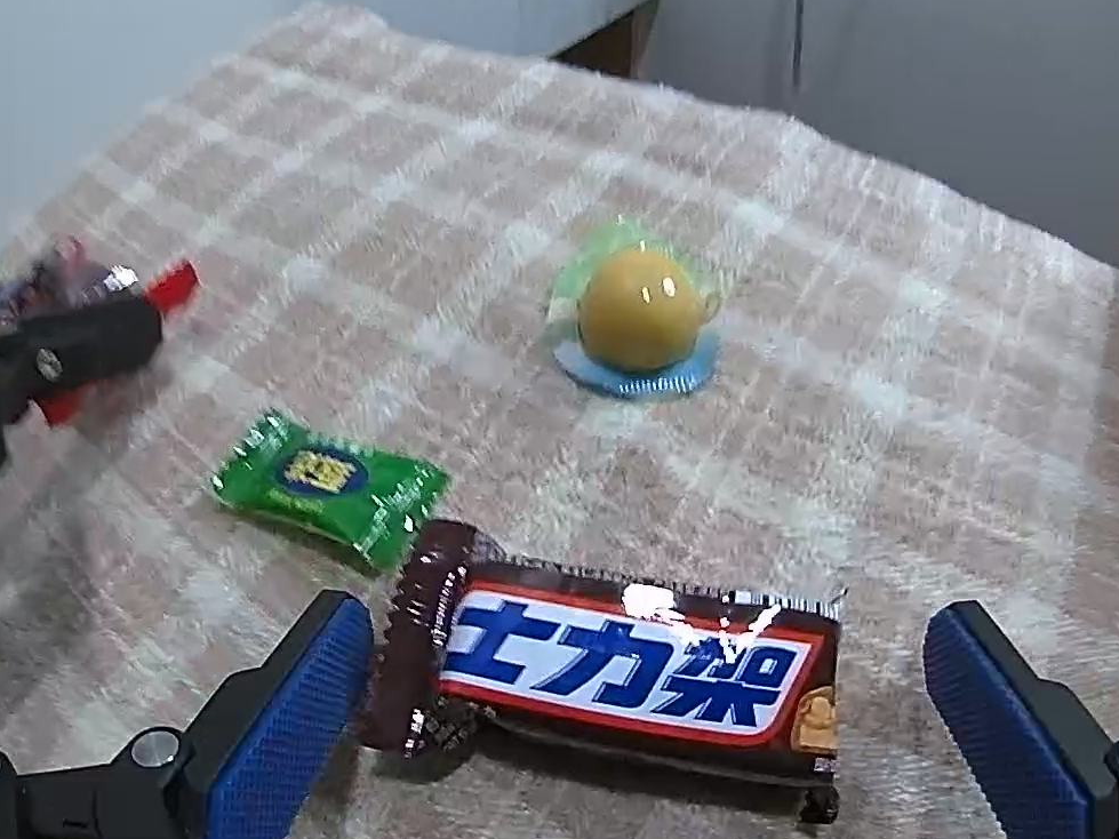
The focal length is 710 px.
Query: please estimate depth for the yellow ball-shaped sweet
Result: about 143 mm
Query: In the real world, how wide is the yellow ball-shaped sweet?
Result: about 25 mm
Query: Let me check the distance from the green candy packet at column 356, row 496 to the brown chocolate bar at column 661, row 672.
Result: about 66 mm
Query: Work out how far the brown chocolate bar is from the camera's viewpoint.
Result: about 94 mm
